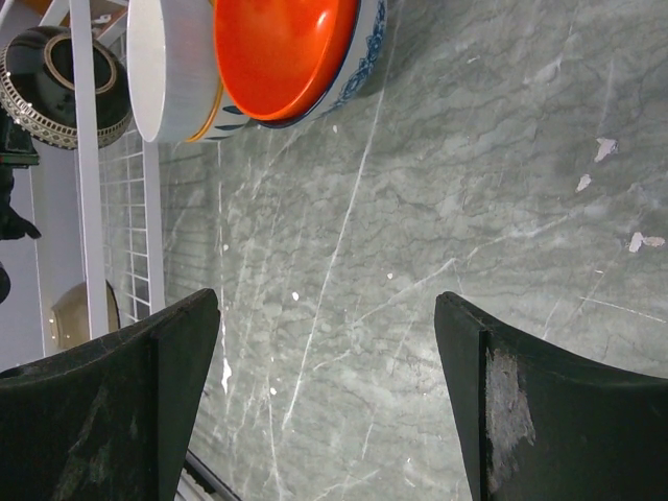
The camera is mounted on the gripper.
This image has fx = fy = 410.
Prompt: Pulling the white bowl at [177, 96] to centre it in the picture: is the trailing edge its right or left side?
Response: left

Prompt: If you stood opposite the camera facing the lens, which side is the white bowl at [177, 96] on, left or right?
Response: right

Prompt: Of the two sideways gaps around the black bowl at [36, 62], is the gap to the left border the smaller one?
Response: yes

